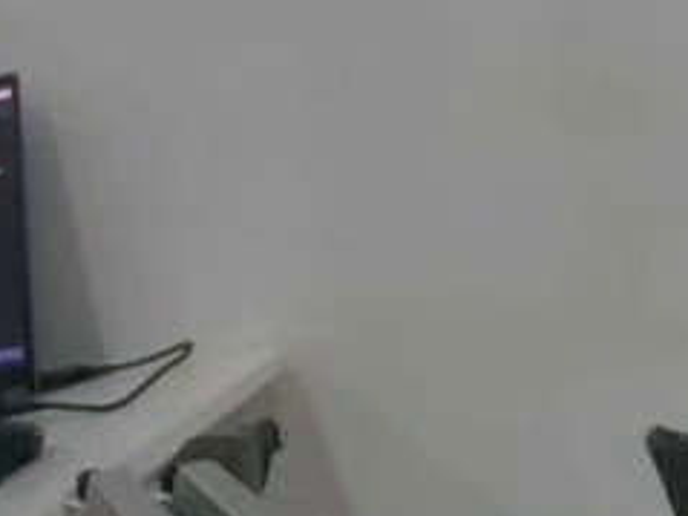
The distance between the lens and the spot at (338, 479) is 76.8 cm.
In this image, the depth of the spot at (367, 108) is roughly 71.8 cm.
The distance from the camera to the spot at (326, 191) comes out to 73.8 cm.
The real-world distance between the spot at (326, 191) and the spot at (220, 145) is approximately 9.7 cm.
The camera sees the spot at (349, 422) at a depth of 75.8 cm.
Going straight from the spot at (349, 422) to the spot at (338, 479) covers 4.9 cm.
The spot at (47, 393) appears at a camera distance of 77.2 cm.
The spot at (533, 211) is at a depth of 68.5 cm.
